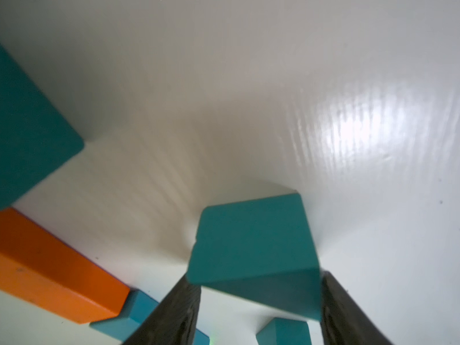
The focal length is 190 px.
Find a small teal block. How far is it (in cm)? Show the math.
Location: (283, 331)
Endpoints: (260, 331), (309, 331)
Apparent size = 309 − 260 = 49 px
Actual size ≈ 3.9 cm
Distance = focal length × actual size / apparent size = 190 × 3.9 / 49 = 15.1 cm
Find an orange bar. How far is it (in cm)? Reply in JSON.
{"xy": [32, 266], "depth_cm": 7.9}
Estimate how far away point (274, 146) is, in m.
0.066
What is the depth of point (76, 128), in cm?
6.1
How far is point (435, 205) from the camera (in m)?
0.083
